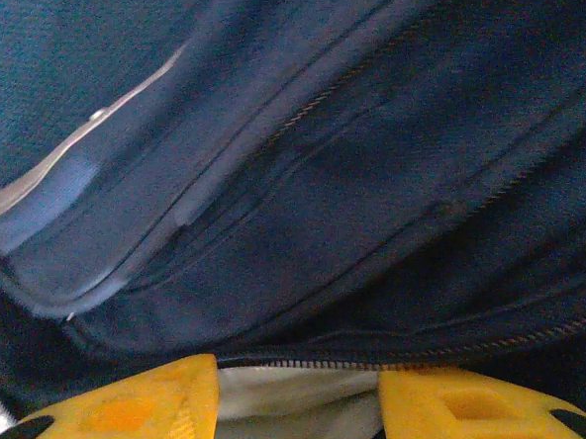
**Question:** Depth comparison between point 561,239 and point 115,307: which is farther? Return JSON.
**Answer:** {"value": "point 115,307"}

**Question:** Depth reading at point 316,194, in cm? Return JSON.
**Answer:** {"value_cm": 9.6}

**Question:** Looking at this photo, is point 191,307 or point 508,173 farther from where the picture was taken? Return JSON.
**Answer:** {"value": "point 191,307"}

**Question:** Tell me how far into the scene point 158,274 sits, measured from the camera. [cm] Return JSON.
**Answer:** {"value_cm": 11.4}

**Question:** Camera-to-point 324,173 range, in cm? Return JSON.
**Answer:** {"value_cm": 9.5}

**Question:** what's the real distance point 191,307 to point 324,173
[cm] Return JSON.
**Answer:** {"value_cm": 5.3}

